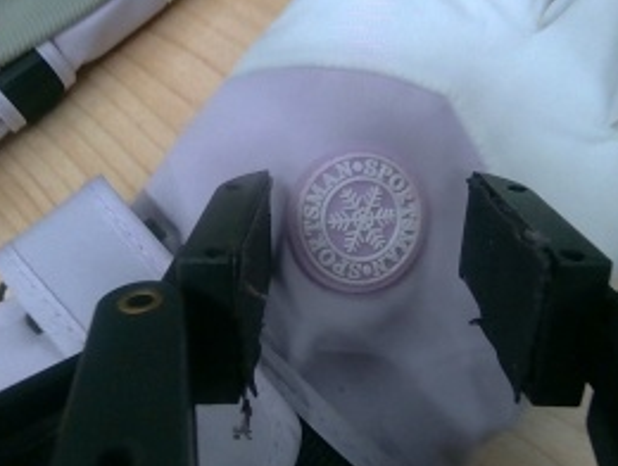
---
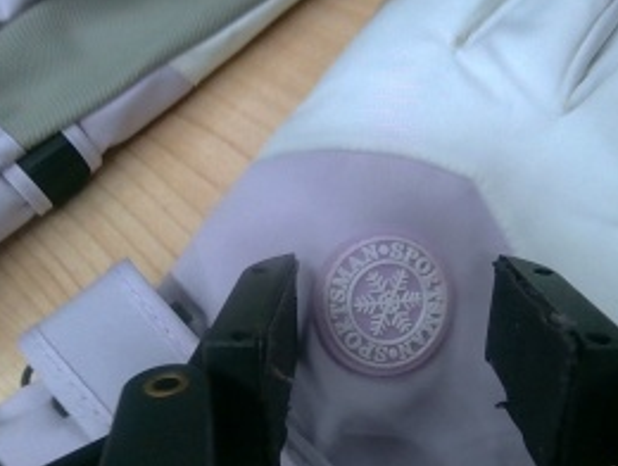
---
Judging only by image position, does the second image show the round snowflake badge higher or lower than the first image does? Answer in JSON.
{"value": "lower"}
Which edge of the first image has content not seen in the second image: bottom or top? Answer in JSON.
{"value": "bottom"}
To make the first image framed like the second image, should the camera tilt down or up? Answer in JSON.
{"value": "up"}
